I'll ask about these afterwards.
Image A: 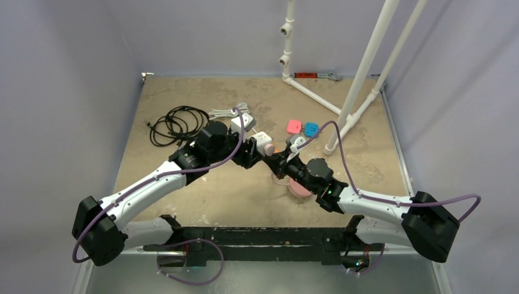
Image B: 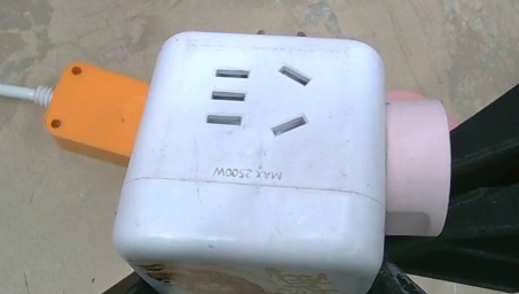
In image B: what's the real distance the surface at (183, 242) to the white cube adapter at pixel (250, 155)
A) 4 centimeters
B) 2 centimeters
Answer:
B
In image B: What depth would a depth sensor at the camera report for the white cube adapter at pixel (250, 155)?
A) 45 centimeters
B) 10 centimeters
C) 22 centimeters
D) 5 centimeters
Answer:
B
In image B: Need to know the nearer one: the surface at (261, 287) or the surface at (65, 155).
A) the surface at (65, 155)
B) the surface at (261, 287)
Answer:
B
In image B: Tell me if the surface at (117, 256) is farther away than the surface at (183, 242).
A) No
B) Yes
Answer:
B
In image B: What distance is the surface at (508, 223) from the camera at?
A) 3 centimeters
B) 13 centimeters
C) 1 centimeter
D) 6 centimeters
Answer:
B
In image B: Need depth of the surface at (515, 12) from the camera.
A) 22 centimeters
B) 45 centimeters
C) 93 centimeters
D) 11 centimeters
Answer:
B
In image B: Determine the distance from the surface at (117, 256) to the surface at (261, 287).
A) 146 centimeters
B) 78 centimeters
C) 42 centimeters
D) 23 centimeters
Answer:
D
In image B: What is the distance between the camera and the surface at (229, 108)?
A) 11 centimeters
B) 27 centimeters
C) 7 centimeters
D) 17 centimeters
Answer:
A
